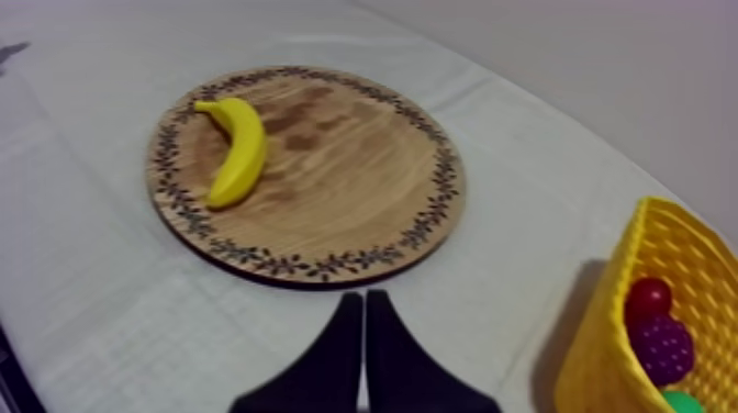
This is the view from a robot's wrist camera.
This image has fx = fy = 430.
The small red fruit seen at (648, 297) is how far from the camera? 12.6 in
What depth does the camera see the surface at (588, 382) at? 9.0 in
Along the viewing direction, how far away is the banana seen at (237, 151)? 13.1 in
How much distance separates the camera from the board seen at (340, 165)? 15.6 in
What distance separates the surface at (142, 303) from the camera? 10.1 in
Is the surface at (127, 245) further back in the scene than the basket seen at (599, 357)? yep
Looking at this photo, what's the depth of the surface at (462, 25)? 25.0 in
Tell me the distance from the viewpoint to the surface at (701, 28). 16.8 in
